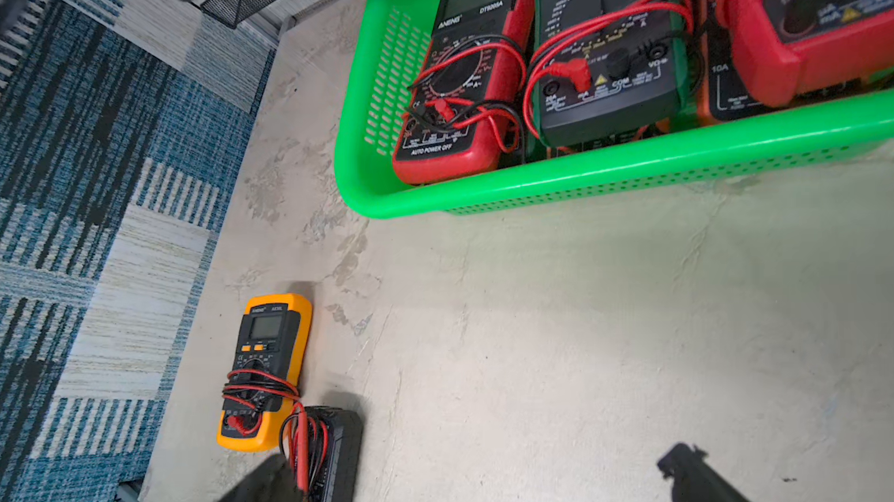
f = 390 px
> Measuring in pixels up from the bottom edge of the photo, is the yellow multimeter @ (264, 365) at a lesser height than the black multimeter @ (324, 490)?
No
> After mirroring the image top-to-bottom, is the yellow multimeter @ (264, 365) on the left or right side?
Left
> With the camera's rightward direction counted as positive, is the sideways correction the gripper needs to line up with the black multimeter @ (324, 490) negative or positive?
Negative
